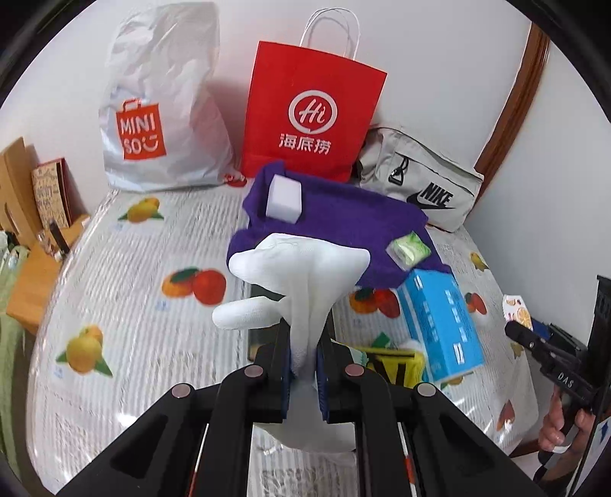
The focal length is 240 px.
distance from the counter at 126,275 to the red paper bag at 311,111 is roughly 386 mm
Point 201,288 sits 269 mm from the camera.
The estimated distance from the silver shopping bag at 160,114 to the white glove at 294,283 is 309 mm.
